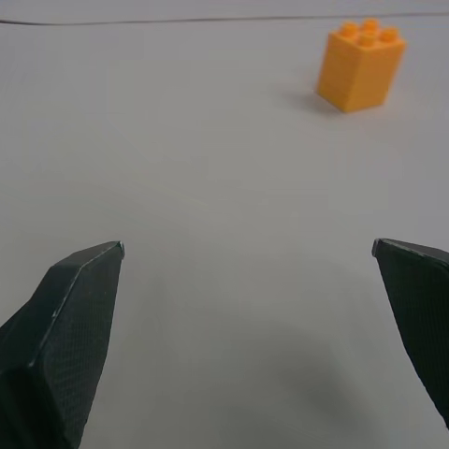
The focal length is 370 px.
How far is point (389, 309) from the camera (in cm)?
9.8
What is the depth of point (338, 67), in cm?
20.0
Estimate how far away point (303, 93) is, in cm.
22.1
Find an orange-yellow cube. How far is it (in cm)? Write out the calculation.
Position in the image: (360, 66)
Endpoints: (324, 53), (393, 77)
Apparent size = √((393 − 324)² + (77 − 53)²) = 73 px
Real size ≈ 4.0 cm
Distance = focal length × real size / apparent size = 370 × 4.0 / 73 = 20.3 cm
